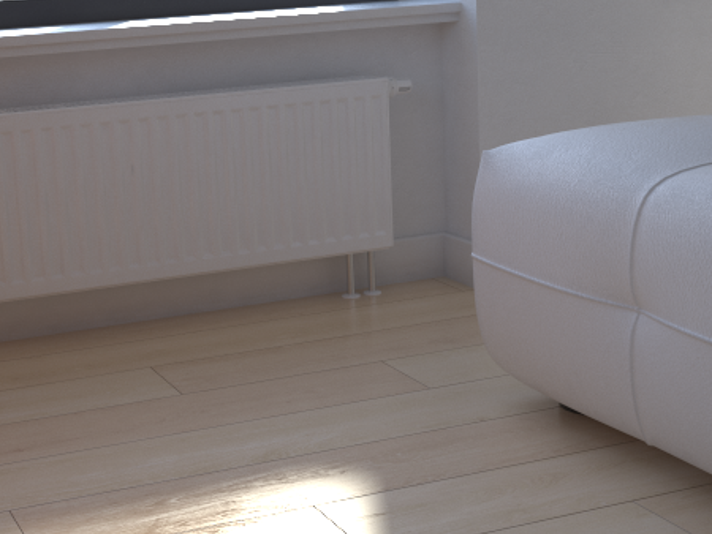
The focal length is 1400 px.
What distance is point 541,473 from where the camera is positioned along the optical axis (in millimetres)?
1993

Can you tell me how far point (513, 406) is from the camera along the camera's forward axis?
227 cm

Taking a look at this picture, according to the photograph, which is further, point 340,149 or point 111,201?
point 340,149

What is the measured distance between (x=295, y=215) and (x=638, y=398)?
1069mm

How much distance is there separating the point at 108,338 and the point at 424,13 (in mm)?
931

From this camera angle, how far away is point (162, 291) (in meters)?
2.85

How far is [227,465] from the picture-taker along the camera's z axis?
6.71 feet

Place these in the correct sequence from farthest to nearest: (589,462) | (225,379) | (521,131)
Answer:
(521,131) → (225,379) → (589,462)

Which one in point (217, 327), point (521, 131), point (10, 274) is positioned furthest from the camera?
point (521, 131)

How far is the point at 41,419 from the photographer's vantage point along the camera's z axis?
226cm

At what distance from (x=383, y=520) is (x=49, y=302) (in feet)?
3.72

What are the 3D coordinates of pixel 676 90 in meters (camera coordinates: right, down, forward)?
(0.70, -0.39, 3.14)

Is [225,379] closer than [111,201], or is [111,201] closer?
[225,379]

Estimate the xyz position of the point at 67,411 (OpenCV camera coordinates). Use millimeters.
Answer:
(-477, 240, 2296)

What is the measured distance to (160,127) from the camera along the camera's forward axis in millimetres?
2681

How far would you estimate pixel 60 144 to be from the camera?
2.60 metres

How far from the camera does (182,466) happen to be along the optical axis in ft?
6.70

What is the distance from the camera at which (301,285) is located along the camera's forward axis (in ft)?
9.78

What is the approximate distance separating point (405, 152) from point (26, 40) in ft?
2.92

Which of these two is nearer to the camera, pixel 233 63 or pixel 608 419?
pixel 608 419

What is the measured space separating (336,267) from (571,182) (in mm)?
1051

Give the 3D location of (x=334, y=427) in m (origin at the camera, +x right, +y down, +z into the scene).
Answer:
(-0.03, 0.25, 2.19)

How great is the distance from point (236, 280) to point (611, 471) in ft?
3.69
